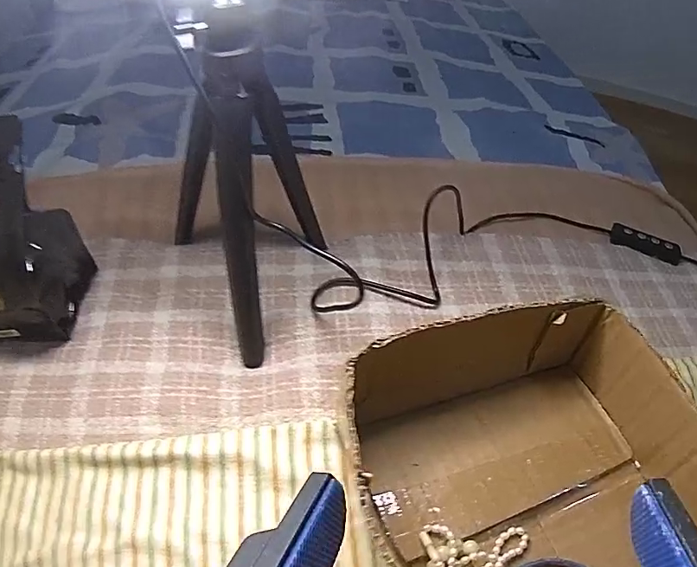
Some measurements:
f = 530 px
Q1. Estimate depth: the point at <308, 248>. Give it in inches. Format: JSON
A1. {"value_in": 15.4}

Q2. Need depth of the point at <365, 351> from the camera. Give it in inches. Format: JSON
A2. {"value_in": 9.6}

Q3. Depth to the point at <506, 63>, please. Give it in inches. Format: JSON
A3. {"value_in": 30.5}

Q4. Guess how far the point at <124, 41> is from the lens. Give it in inches. Format: JSON
A4. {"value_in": 28.0}

